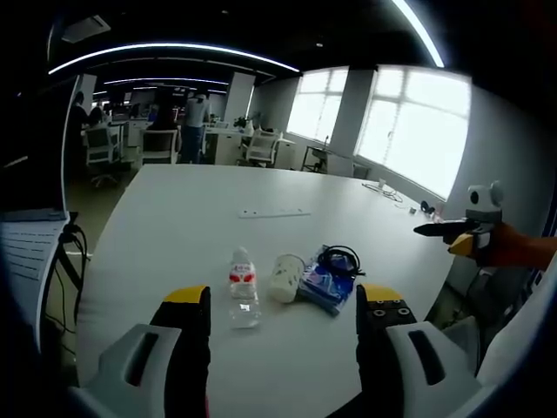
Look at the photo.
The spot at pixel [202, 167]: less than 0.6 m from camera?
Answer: No.
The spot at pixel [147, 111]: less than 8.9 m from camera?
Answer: Yes.
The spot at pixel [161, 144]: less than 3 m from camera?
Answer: Yes.
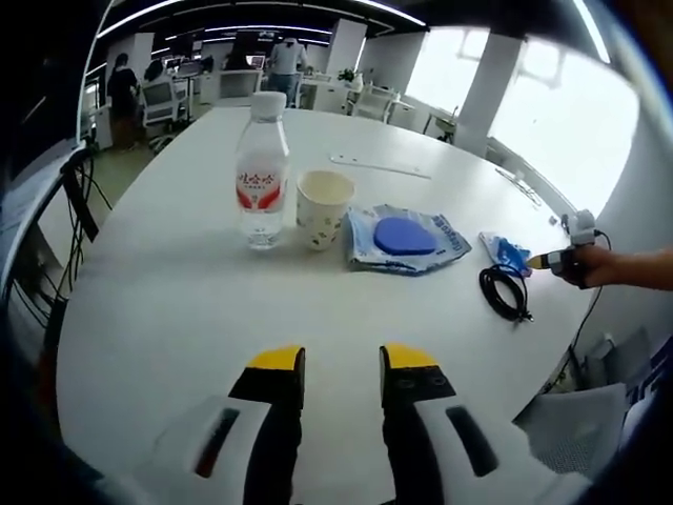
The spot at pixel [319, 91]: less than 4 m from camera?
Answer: Yes.
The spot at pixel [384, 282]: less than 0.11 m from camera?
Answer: No.
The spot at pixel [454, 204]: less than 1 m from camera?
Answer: Yes.
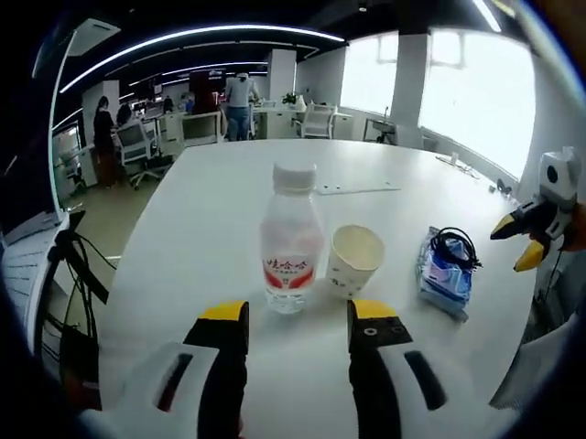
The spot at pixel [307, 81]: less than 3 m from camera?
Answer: No.
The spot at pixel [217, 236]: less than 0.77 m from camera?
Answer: Yes.
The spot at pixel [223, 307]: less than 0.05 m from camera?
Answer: No.
